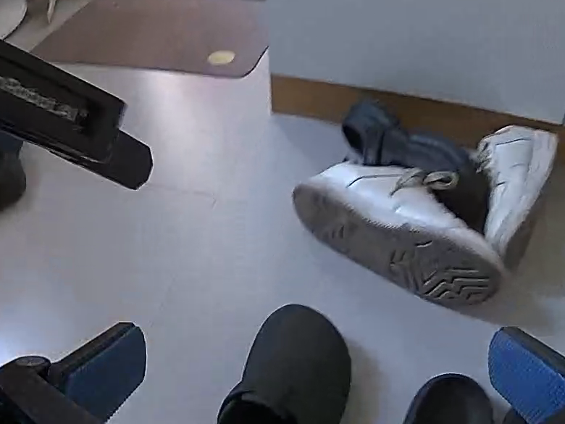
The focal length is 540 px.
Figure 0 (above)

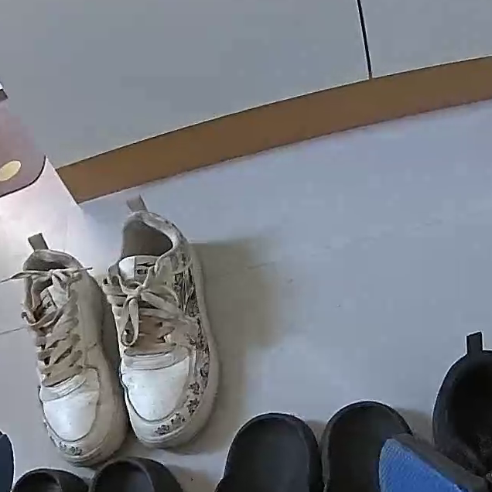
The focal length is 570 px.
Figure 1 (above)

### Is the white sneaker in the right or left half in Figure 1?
left

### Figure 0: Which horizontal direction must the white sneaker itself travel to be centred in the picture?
left

